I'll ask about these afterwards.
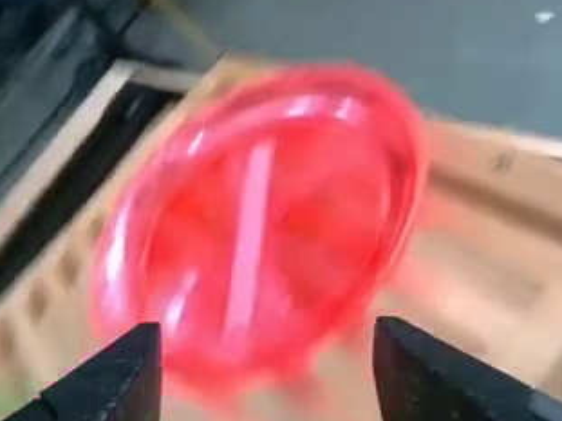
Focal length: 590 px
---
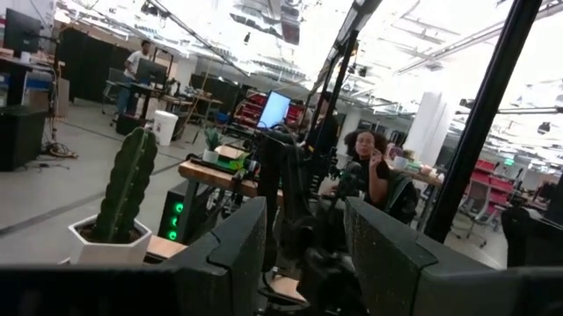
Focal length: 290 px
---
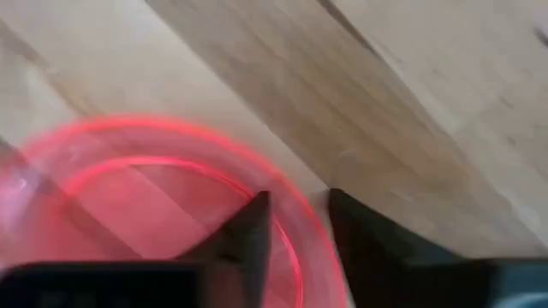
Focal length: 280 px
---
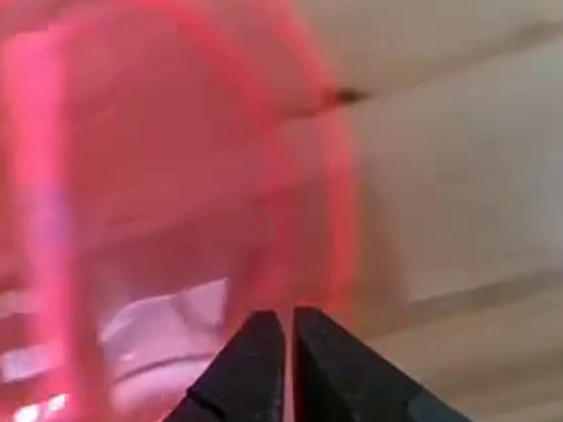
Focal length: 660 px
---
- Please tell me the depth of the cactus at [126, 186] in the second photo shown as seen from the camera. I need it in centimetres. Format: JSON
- {"result_cm": 52.9}
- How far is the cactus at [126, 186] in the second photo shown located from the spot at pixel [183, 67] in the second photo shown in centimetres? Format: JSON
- {"result_cm": 578.3}
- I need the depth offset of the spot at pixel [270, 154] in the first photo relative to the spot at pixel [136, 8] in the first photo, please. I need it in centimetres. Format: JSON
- {"result_cm": -296.1}
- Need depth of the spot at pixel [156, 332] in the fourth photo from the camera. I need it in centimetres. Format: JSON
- {"result_cm": 15.8}
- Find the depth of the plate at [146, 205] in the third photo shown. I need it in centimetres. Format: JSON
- {"result_cm": 11.6}
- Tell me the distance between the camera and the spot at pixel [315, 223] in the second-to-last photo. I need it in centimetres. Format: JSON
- {"result_cm": 11.3}
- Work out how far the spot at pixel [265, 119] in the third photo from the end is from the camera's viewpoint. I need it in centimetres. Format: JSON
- {"result_cm": 299.6}
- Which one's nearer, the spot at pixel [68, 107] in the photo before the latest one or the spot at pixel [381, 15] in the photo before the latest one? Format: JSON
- {"result": "spot at pixel [381, 15] in the photo before the latest one"}
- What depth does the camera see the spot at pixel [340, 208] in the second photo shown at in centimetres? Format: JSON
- {"result_cm": 46.1}
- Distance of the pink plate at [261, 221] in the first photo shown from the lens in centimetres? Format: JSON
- {"result_cm": 25.8}
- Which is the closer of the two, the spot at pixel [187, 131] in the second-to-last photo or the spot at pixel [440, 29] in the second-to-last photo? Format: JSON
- {"result": "spot at pixel [440, 29] in the second-to-last photo"}
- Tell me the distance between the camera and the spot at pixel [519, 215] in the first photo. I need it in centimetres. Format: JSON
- {"result_cm": 20.7}
